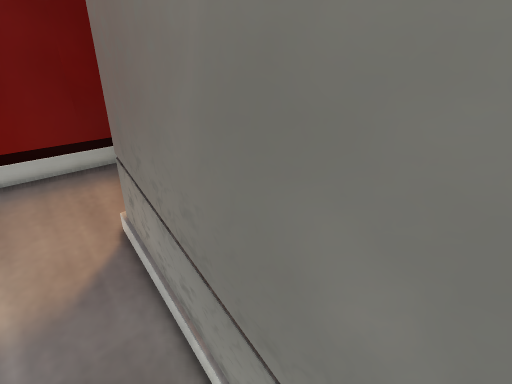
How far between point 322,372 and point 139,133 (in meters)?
0.385

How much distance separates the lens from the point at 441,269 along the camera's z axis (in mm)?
118

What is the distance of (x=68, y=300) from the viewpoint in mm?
553

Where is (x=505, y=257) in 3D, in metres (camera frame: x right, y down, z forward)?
(0.099, 0.026, 0.099)

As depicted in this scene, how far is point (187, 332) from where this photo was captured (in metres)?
0.510

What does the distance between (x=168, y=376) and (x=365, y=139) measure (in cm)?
57.5

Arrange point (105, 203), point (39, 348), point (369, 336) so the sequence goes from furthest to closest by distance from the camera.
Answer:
point (105, 203) → point (39, 348) → point (369, 336)

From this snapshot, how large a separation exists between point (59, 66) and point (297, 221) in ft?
2.732

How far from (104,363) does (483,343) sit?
0.603 m

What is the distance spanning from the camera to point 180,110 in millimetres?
263

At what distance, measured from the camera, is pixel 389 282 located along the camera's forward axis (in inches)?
5.54

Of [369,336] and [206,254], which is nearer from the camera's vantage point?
[369,336]

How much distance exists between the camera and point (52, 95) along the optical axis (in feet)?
2.298

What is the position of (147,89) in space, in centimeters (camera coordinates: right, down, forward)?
(-13.6, -12.9, 31.1)

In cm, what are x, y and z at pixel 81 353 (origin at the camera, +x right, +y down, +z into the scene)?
(-34.2, 31.7, 48.6)

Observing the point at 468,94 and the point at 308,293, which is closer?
the point at 468,94

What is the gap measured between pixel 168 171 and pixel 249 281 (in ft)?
0.611

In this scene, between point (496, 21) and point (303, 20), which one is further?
point (303, 20)

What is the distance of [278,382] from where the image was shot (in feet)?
0.977

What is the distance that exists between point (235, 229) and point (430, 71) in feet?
0.654

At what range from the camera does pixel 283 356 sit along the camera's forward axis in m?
0.261

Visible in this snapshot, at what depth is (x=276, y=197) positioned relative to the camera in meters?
0.191

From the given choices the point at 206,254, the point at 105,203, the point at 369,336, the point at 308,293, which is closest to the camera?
the point at 369,336
